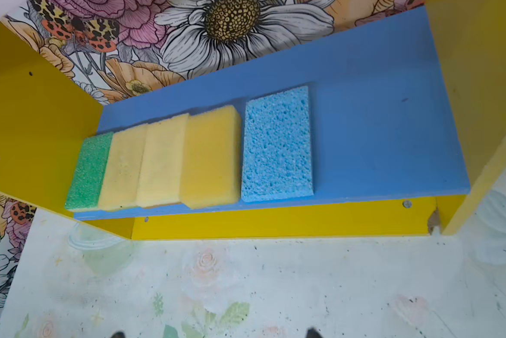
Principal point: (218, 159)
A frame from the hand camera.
Q1. so where's the blue sponge relative to the camera? x, y, z please, in centimeters, axes x right, y down, z forward.
A1. (7.2, -5.8, 32.5)

